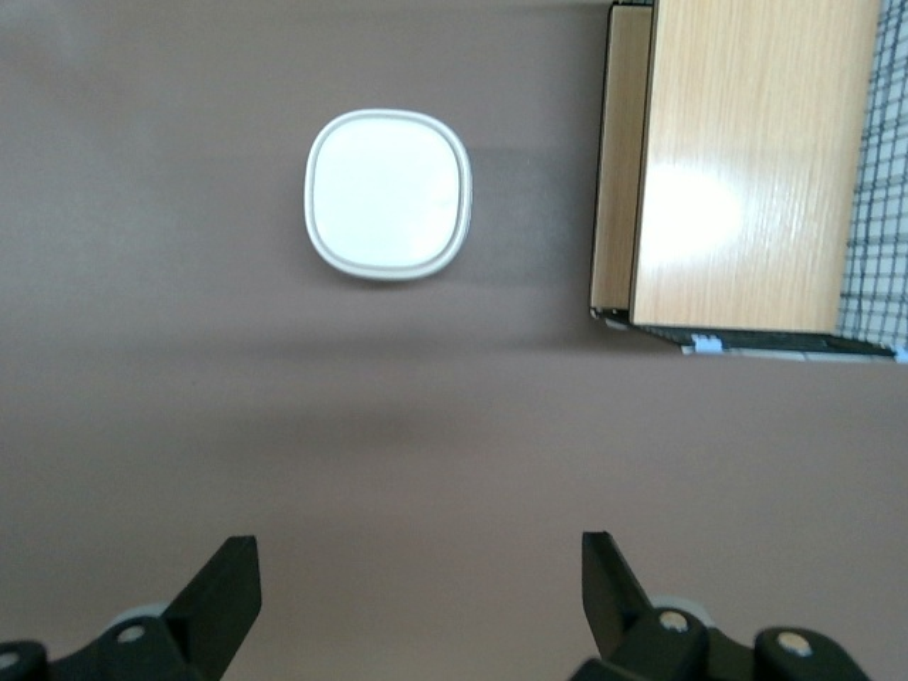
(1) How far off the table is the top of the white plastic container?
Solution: 139 mm.
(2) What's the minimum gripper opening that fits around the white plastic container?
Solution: 129 mm.
